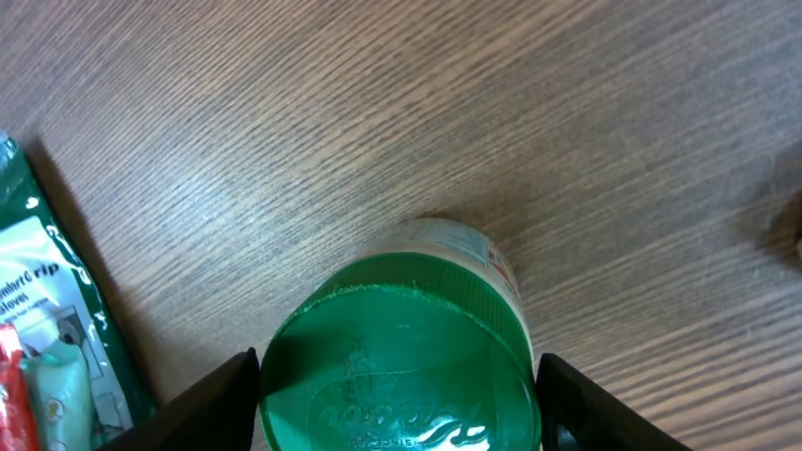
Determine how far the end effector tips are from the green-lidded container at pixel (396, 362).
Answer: Something like 11 millimeters.
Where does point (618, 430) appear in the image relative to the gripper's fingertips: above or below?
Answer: In the image, point (618, 430) is below the gripper's fingertips.
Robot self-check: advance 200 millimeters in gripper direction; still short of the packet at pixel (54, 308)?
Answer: nope
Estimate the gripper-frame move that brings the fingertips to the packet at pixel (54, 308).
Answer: Go 172 millimeters to the left, 51 millimeters down and 93 millimeters forward.
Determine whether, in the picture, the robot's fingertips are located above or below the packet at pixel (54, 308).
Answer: In the picture, the robot's fingertips are below the packet at pixel (54, 308).
